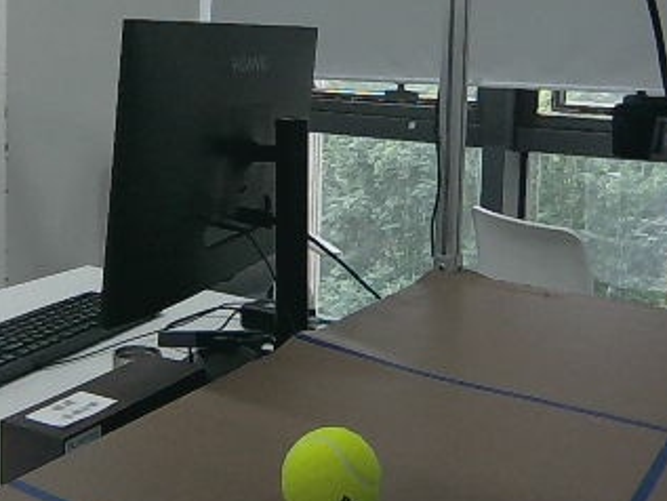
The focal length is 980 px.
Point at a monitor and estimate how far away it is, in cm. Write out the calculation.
Pixel: (213, 95)
Opposite edges: (205, 287), (217, 24)
Span in pixels = √((217 - 205)² + (287 - 24)²) = 263 px
True span ≈ 31.4 cm
Distance from the camera = focal length · true span / span in pixels = 980 · 31.4 / 263 = 117.0 cm
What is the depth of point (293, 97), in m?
1.377
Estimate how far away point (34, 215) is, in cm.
245.7
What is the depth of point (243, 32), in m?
1.203
